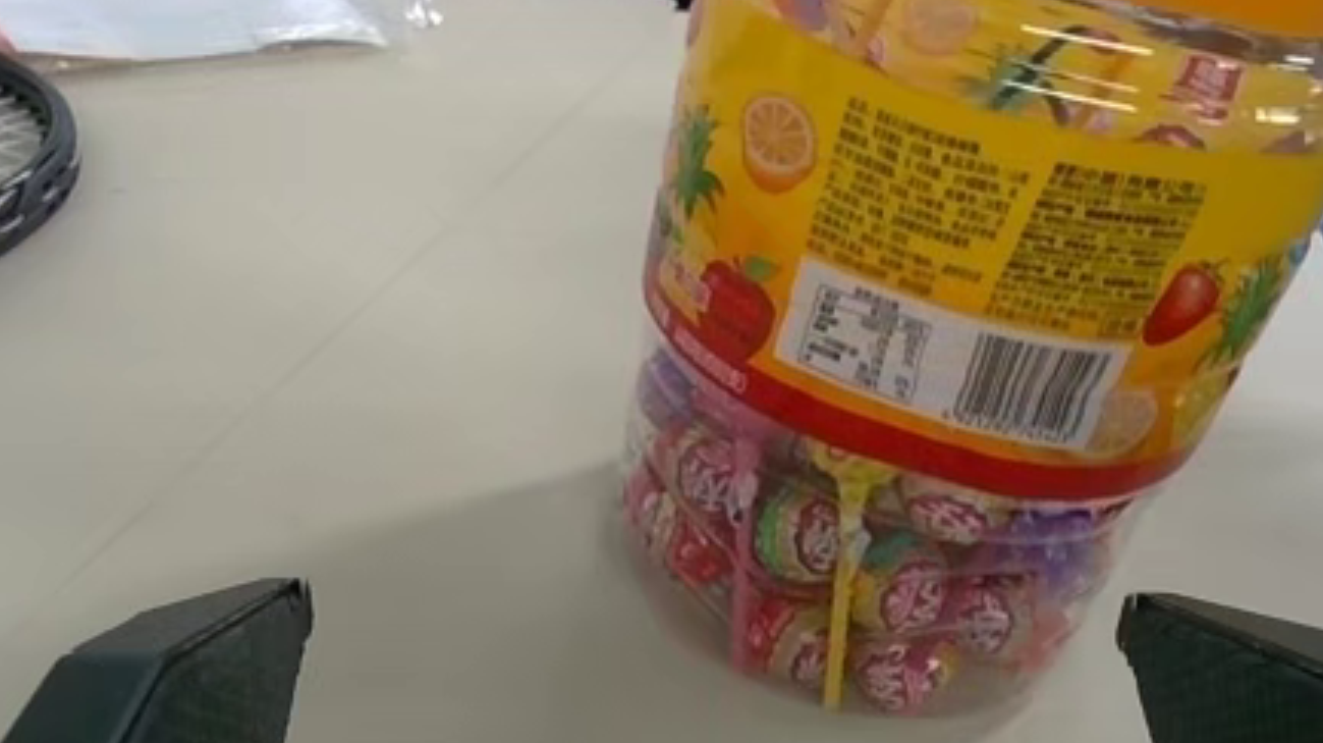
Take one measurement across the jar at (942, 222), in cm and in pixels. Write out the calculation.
Actual size ≈ 12.3 cm
Endpoints: (664, 169), (1285, 288)
Apparent size = sqrt((1285 - 664)^2 + (288 - 169)^2) = 632 px
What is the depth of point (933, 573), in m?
0.26
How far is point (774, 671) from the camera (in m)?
0.28
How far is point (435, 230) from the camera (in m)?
0.44
